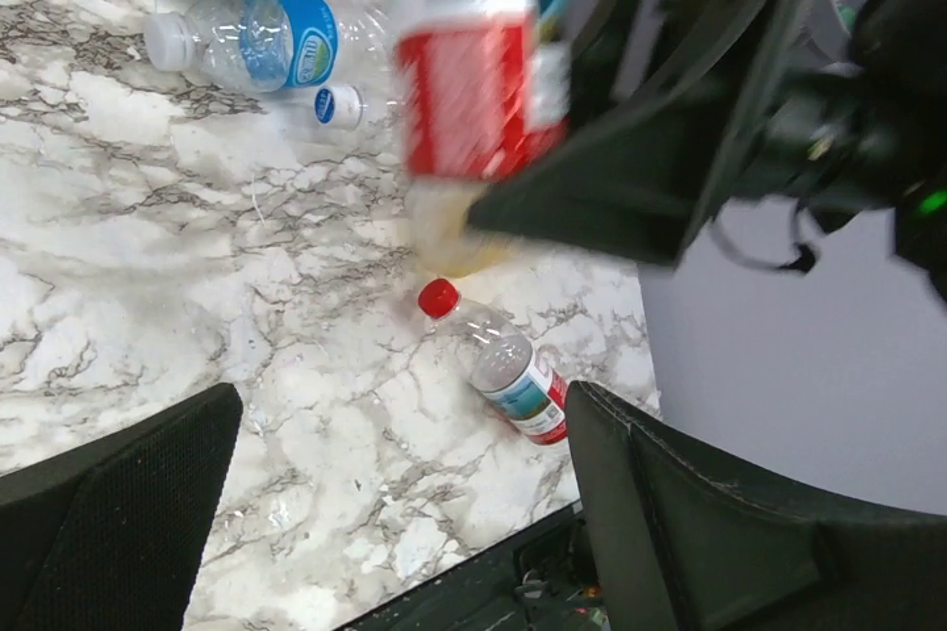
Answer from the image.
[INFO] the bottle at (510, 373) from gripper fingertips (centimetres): 35.1
